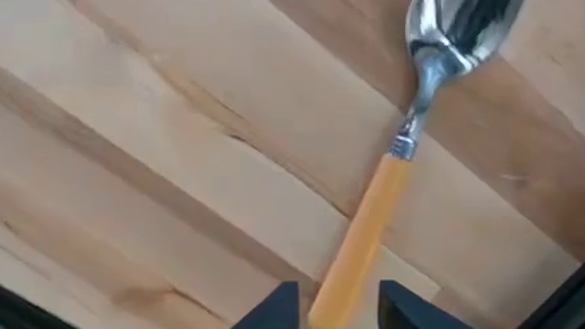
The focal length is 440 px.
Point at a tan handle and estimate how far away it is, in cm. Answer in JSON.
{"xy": [337, 301], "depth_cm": 21.8}
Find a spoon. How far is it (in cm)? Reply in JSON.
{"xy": [462, 12], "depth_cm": 17.5}
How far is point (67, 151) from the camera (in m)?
0.192
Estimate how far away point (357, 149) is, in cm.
19.7
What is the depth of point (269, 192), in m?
0.202
